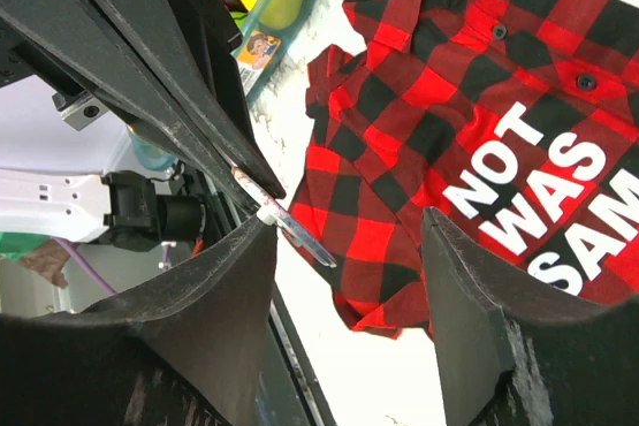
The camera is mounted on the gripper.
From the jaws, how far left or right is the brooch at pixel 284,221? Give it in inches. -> Probably 0.7 inches left.
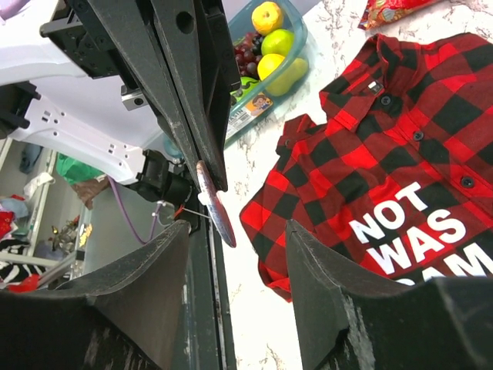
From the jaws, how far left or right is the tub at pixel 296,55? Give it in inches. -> Probably 3.4 inches right.
